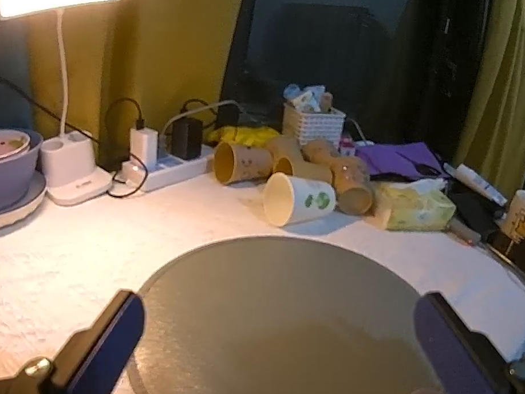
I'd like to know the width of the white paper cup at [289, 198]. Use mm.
Approximately 63 millimeters
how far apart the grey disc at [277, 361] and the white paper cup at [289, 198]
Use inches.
Approximately 9.5 inches
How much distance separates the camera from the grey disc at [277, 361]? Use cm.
Approximately 28.0 centimeters
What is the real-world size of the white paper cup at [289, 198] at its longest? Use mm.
Approximately 104 millimeters
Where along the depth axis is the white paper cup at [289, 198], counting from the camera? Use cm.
Approximately 47.4 centimeters
